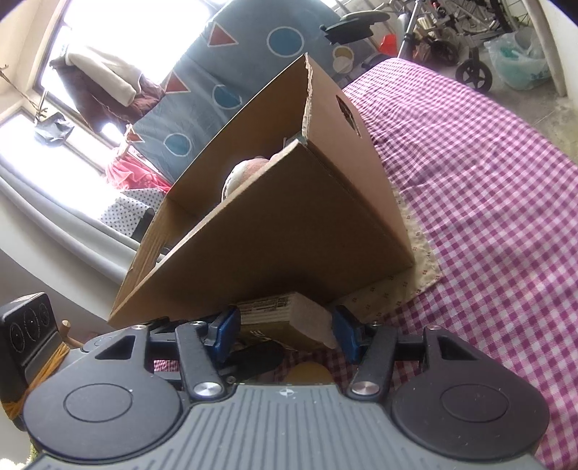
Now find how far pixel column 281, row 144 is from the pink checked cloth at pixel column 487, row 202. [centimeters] 30.5 cm
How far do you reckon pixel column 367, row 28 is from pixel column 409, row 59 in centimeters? 30.3 cm
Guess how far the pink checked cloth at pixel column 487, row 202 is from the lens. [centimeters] 15.0 cm
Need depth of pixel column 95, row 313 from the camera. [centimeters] 100.9 cm
